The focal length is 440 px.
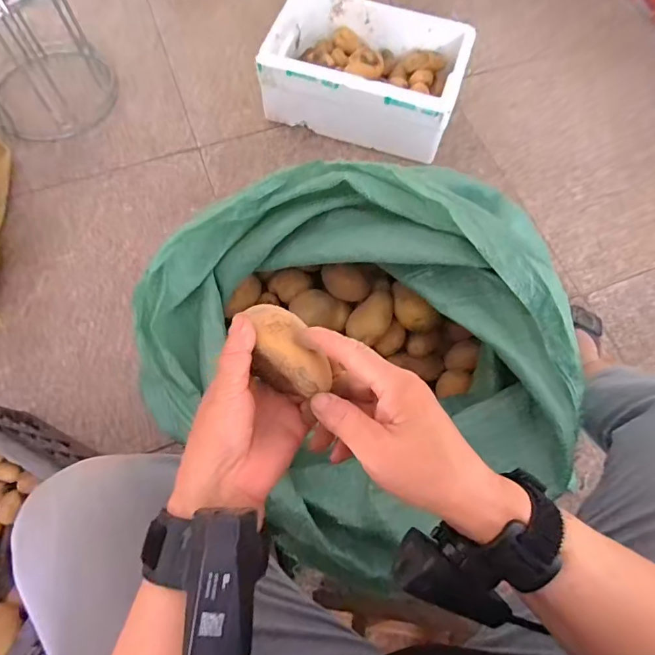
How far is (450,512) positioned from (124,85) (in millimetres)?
1161

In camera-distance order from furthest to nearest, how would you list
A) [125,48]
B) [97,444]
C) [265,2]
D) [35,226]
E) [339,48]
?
[265,2]
[125,48]
[339,48]
[35,226]
[97,444]

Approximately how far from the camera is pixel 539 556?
0.761ft

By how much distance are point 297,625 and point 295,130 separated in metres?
0.942

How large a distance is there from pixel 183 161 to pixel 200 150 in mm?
46

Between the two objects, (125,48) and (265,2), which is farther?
(265,2)

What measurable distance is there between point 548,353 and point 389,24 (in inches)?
34.11

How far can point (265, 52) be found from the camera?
2.861 feet

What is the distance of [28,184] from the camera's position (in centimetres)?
91.5

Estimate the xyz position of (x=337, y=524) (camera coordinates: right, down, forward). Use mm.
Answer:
(11, 211, 477)

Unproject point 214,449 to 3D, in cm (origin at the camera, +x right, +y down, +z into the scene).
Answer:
(-6.8, 7.4, 26.9)

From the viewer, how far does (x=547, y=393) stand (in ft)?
1.349

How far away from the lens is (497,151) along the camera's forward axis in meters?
1.051

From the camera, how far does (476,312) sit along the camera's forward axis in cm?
44.7

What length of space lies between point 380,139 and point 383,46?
210mm

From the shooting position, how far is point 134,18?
3.609ft

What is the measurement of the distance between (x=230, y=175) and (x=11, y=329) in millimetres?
515

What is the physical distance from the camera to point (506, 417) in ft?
1.514

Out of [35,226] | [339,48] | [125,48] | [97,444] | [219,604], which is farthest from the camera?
[125,48]

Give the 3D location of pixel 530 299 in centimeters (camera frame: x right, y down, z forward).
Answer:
(19.2, -2.6, 41.7)

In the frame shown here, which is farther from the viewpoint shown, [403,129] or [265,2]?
[265,2]

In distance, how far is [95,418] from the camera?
2.497 feet

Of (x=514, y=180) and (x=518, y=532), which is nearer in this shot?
(x=518, y=532)
